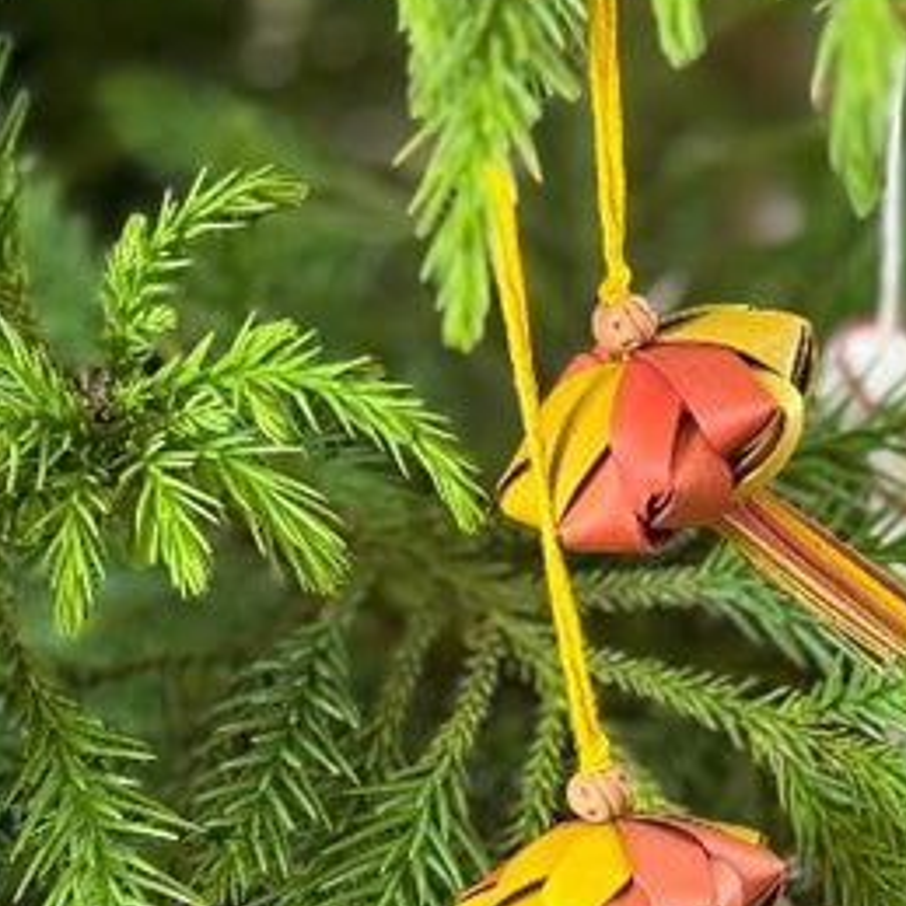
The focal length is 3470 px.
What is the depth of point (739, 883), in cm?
55.8
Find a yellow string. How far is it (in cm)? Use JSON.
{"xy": [540, 459], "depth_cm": 56.2}
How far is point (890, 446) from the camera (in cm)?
65.1
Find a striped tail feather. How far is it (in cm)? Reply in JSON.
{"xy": [827, 575], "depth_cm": 58.0}
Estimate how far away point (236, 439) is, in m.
0.56
